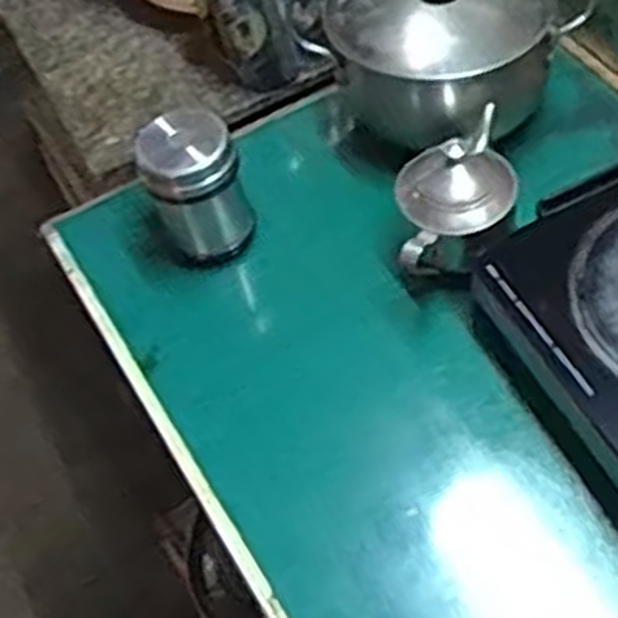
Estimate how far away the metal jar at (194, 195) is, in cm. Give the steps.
Opposite edges: (166, 112), (224, 261)
True span ≈ 14.9 cm
Span in the image = sqrt((224 - 166)^2 + (261 - 112)^2) = 160 px
Focal length ≈ 1020 px
Depth = focal length * true span / span in the image = 1020 * 14.9 / 160 = 95.0 cm
